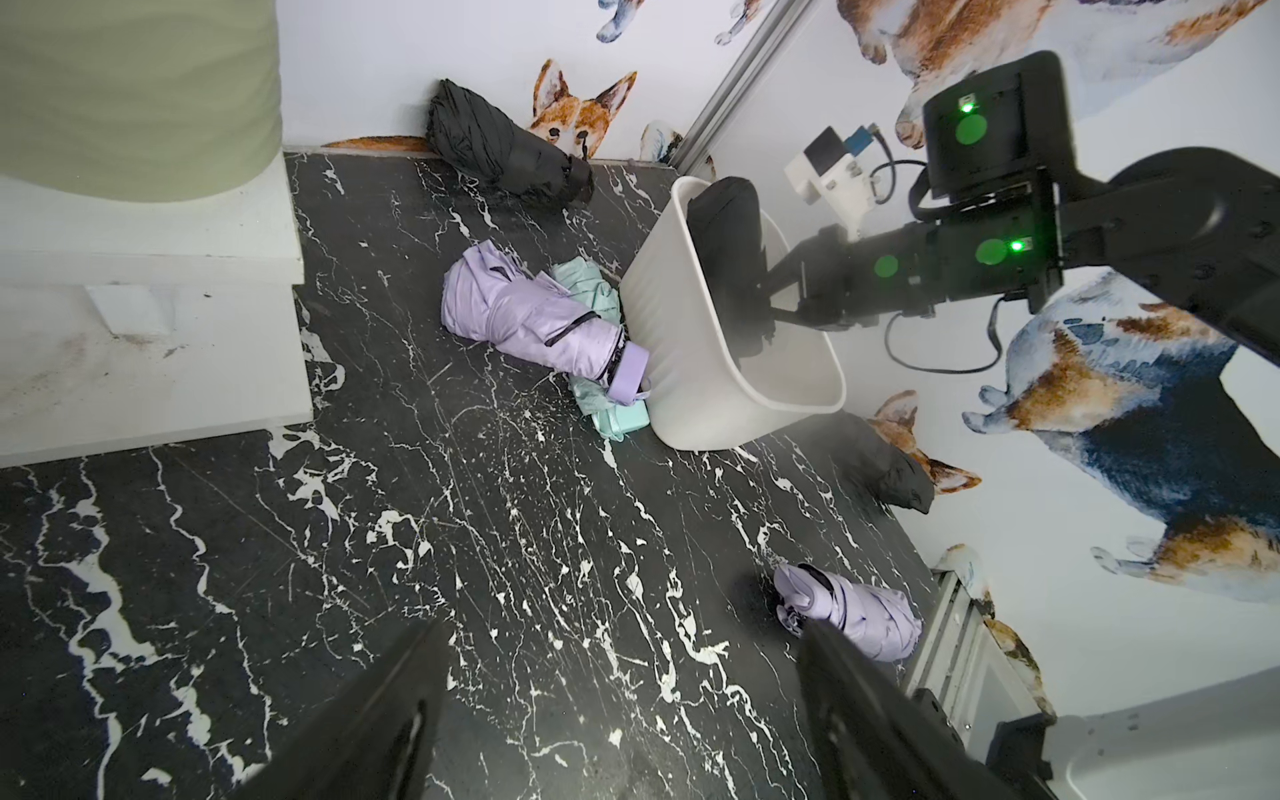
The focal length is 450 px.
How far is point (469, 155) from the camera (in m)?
0.43
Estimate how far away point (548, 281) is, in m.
0.38
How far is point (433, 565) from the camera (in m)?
0.31
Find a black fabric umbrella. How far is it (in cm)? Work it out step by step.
Location: (477, 140)
Edge pixels: (429, 108), (579, 200)
Apparent size = sqrt((579 - 429)**2 + (200 - 108)**2) = 176 px
True size ~ 17.3 cm
Depth = focal length * true size / apparent size = 450 * 17.3 / 176 = 44.2 cm
